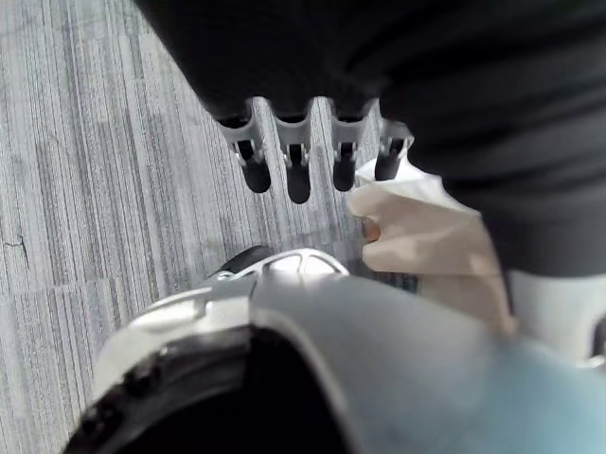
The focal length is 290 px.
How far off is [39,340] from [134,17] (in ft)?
2.123

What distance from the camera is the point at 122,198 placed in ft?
1.821

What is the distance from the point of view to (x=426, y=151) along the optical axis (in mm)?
74

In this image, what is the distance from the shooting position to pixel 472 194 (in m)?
0.077

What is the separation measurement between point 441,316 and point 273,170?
54.7 cm

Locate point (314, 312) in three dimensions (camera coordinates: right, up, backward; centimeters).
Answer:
(0.1, -2.3, -8.5)

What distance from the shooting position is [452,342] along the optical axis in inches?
2.77

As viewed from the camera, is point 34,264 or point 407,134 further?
point 34,264

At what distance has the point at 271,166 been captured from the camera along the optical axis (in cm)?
59.2

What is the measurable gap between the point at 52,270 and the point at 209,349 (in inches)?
23.71

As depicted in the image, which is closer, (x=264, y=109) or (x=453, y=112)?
(x=453, y=112)

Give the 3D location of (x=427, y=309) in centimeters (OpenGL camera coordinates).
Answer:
(3.3, -2.1, -8.2)

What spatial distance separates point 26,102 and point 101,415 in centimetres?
71.7

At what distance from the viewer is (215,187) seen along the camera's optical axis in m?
0.577

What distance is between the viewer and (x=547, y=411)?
6.1 cm

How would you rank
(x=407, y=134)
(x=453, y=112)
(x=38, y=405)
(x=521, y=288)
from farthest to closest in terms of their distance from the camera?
(x=38, y=405), (x=407, y=134), (x=521, y=288), (x=453, y=112)

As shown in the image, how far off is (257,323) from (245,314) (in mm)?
44

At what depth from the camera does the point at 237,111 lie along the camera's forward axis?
99mm

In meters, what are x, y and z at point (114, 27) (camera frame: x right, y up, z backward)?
(-0.390, 0.409, -0.566)

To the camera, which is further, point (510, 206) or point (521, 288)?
point (521, 288)

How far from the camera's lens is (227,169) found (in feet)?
1.906

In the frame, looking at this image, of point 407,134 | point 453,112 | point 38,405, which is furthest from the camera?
point 38,405

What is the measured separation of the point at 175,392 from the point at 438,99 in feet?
0.401
